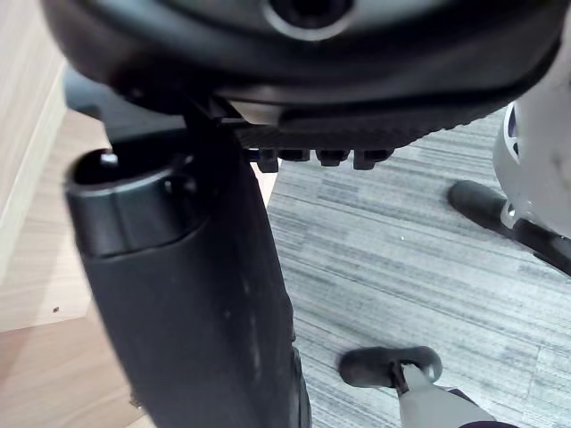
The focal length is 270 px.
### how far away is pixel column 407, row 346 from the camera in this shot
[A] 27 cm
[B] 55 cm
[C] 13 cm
B

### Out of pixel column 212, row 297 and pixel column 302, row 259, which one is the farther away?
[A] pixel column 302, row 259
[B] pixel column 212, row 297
A

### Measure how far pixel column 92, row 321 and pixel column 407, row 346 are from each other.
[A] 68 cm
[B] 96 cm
A

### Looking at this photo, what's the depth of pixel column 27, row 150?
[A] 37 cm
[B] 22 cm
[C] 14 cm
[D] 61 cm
B

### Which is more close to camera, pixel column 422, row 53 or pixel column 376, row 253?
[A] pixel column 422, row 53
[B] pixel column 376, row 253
A

